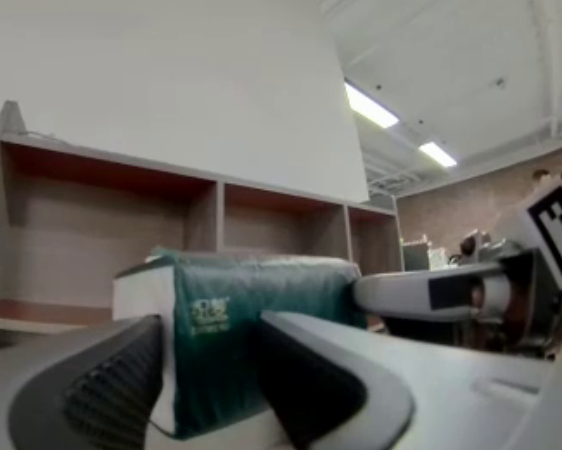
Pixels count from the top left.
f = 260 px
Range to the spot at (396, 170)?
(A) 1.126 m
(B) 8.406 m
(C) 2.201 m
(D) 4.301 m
(D)

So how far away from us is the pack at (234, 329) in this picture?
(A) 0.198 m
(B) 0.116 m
(B)

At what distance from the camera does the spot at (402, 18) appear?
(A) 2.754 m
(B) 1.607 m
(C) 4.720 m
(B)

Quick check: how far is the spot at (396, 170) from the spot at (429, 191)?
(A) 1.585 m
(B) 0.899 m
(B)

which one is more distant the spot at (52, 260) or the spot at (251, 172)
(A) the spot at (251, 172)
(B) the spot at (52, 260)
(A)

